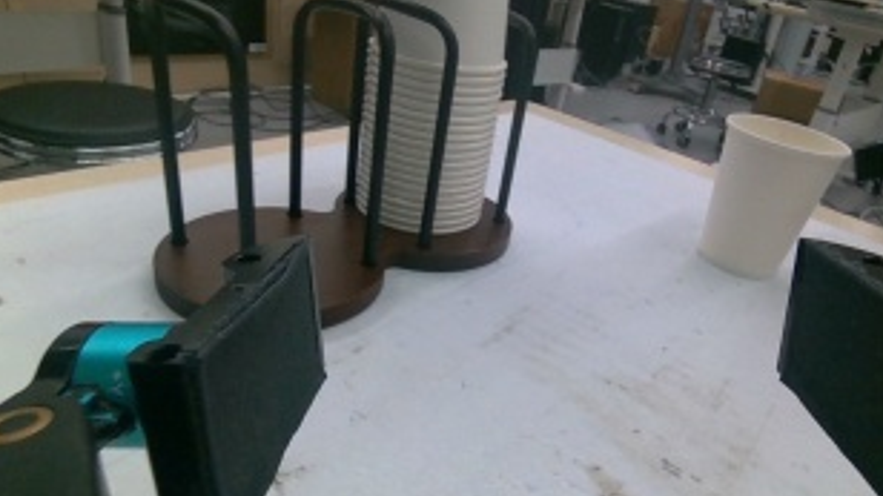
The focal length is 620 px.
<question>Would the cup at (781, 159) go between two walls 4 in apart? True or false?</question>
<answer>True</answer>
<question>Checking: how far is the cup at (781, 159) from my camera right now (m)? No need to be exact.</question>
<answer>0.37 m</answer>
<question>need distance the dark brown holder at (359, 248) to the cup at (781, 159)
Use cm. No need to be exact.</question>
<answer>25 cm</answer>
